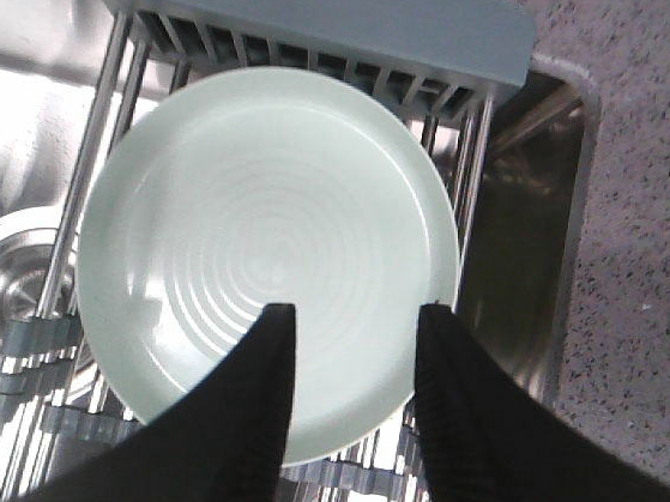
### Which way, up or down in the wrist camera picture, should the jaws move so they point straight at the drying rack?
up

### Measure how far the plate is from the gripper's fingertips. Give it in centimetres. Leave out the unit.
18.8

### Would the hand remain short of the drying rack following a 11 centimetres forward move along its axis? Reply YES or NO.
YES

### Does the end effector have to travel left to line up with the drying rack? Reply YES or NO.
YES

